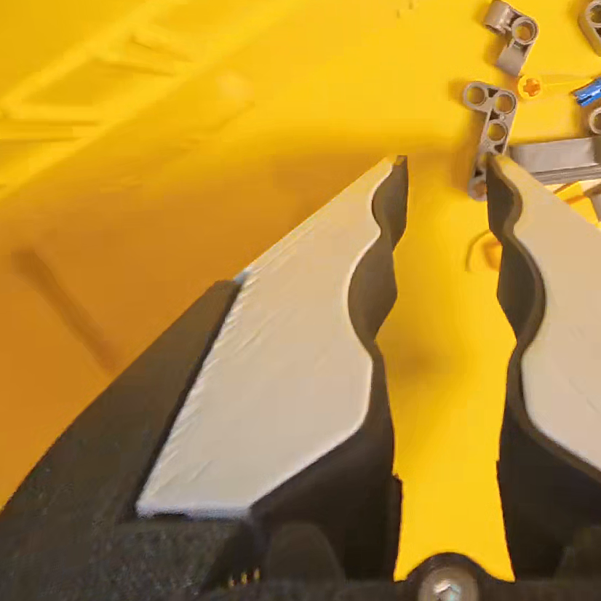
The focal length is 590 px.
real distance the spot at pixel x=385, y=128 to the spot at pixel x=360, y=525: 0.11 m
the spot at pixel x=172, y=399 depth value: 0.08 m
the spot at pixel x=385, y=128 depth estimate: 0.16 m
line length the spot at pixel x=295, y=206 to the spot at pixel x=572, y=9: 0.10 m
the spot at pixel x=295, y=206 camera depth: 0.17 m
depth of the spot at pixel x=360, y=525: 0.18 m
